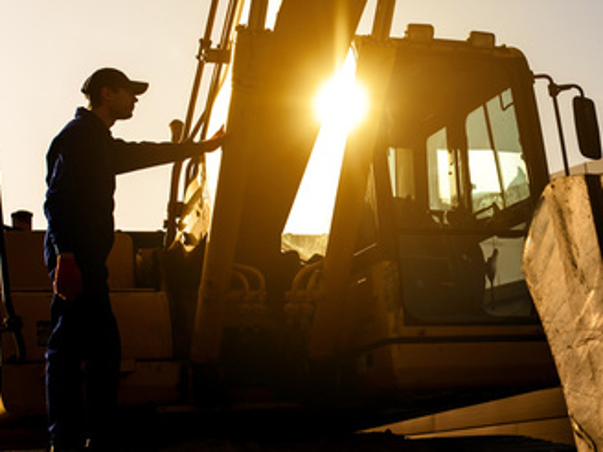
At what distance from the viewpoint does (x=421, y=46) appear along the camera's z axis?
5.57 meters

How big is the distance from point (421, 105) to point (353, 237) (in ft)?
3.06

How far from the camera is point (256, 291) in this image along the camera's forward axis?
5.22 metres

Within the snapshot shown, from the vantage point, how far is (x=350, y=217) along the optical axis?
16.6ft

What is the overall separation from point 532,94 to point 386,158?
2.82 feet

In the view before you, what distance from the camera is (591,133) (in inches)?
210

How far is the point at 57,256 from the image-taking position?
4.42 meters

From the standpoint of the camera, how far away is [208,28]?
606 cm

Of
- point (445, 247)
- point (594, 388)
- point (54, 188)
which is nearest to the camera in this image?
point (594, 388)

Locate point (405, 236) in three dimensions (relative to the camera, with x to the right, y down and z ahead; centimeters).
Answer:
(49, 5, 533)

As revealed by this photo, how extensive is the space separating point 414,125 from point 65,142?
181 centimetres

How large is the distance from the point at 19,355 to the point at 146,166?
96 centimetres

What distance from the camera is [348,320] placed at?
5.23 m

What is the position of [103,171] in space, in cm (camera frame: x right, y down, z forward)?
(-77, -21, 458)

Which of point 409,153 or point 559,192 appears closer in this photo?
point 559,192

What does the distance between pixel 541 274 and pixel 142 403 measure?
296 centimetres

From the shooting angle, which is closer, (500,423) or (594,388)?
(594,388)

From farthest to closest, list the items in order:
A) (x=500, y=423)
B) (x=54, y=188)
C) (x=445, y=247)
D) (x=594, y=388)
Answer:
(x=500, y=423), (x=445, y=247), (x=54, y=188), (x=594, y=388)

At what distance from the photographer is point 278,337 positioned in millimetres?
5294

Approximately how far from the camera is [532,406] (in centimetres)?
669

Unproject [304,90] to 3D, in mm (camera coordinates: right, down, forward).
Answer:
(12, -572, 4843)

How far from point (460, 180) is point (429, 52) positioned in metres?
0.65

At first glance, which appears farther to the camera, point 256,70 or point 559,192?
point 256,70
